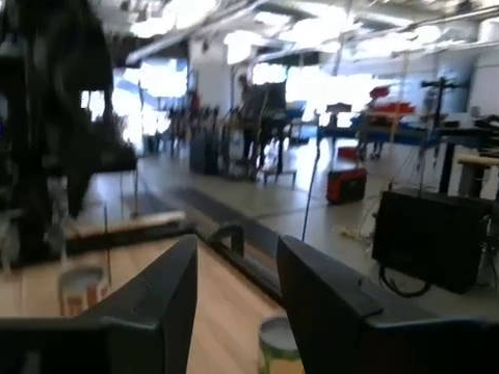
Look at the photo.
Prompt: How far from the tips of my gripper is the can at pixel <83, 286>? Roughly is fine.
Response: The Euclidean distance from the gripper fingertips to the can at pixel <83, 286> is 15 in.

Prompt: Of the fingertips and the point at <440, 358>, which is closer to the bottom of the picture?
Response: The point at <440, 358> is nearer the bottom of the picture than the fingertips.

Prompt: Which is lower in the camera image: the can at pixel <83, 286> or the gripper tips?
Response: The can at pixel <83, 286> is lower in the camera image.

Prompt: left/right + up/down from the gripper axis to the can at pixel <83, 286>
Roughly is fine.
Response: In the gripper's own frame, pointing the fingers straight at the can at pixel <83, 286> calls for a shift of 7 in to the left and 8 in down.

